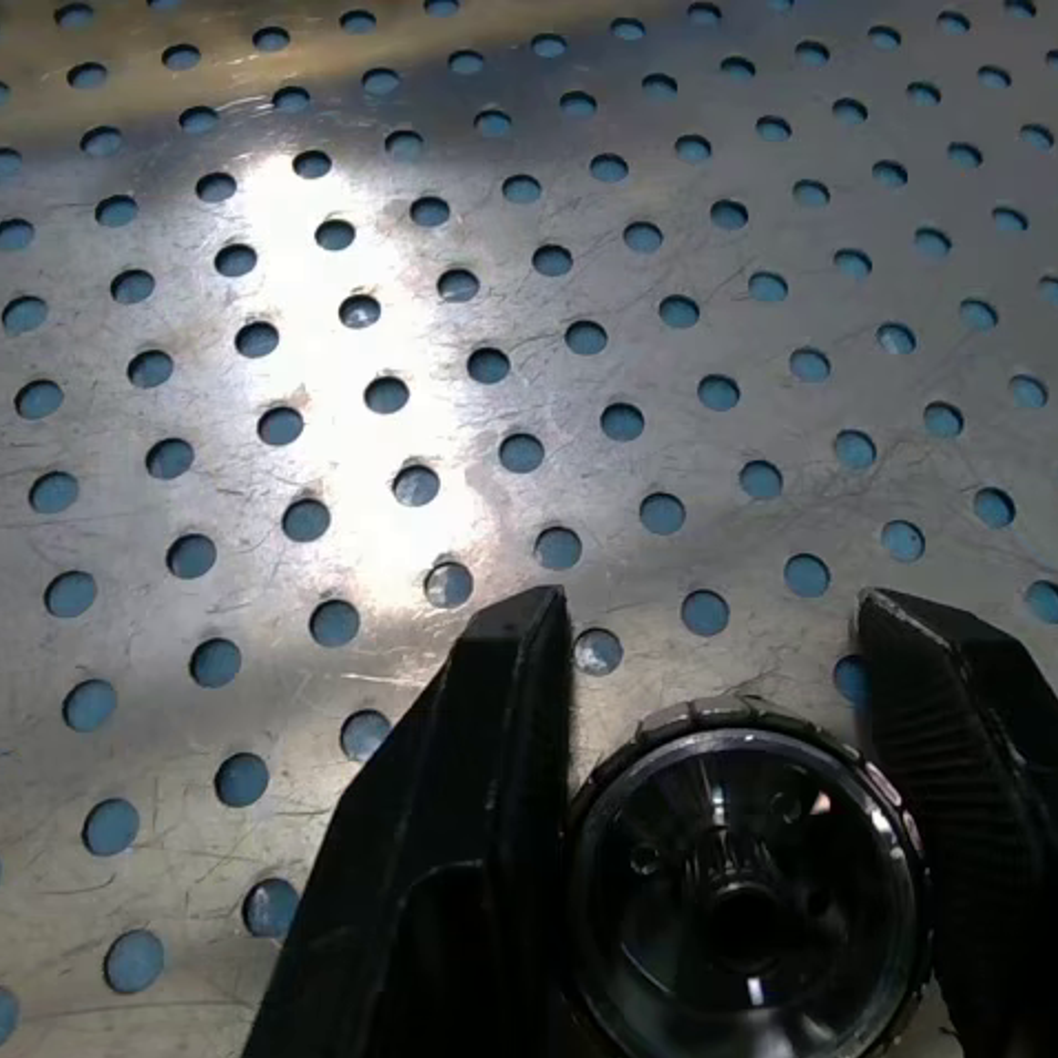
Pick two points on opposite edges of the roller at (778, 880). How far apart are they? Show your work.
Real span ≈ 3.2 cm
Opposite edges: (567, 880), (924, 880)
Span in the image = 924 - 567 = 357 px
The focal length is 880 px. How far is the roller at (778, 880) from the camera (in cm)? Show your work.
Depth = focal length · real span / span in the image = 880 · 3.2 / 357 = 7.9 cm
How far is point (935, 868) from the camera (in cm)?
8.0
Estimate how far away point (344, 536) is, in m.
0.109
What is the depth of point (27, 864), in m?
0.092
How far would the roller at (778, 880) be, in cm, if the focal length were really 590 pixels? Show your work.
Depth = focal length · real span / span in the image = 590 · 3.2 / 357 = 5.3 cm
